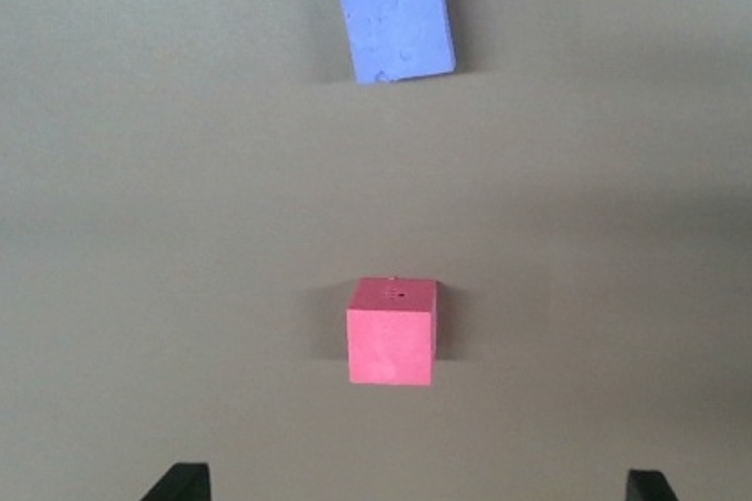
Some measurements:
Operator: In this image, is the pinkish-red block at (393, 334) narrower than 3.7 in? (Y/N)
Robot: Y
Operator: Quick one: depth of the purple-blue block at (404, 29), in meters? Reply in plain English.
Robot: In camera coordinates, the purple-blue block at (404, 29) has a depth of 0.433 m.
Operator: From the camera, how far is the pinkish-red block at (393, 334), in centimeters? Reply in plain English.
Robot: The pinkish-red block at (393, 334) is at a depth of 50.3 cm.
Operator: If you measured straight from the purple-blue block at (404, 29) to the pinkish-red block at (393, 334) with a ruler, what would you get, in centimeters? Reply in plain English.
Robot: The pinkish-red block at (393, 334) lies at a distance from the purple-blue block at (404, 29) of about 20.9 cm.
